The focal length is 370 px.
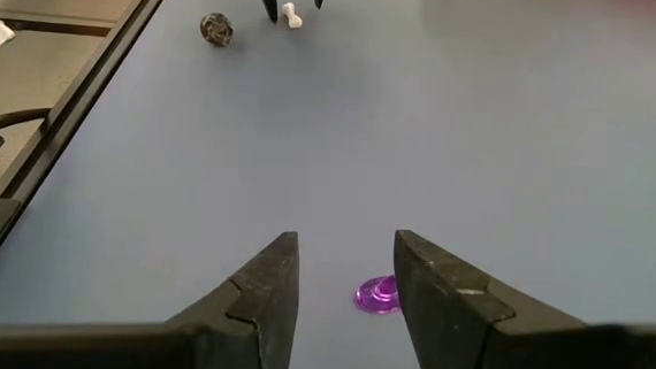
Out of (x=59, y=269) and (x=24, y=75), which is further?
(x=24, y=75)

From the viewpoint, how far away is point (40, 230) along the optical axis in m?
0.162

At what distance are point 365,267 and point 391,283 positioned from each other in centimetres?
1.3

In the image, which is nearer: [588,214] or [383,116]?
[588,214]

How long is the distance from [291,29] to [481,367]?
0.810 feet

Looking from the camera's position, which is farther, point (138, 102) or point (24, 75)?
point (24, 75)

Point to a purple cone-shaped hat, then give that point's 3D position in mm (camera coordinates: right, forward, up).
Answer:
(379, 294), at (20, 149, -44)

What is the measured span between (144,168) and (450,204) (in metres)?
0.152

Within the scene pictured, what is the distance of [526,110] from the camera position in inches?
8.70

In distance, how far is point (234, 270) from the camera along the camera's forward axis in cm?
15.5

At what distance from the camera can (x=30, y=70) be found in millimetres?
1498

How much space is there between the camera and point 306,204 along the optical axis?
17.6cm

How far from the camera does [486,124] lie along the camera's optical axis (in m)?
0.212

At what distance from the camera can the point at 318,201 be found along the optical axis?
177 millimetres

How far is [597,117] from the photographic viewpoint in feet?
0.723

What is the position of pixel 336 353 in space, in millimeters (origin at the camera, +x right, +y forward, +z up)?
(3, 138, -63)

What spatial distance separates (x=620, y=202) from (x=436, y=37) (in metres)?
0.149

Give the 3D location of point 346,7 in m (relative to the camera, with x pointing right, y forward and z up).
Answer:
(0.014, 0.280, 0.132)
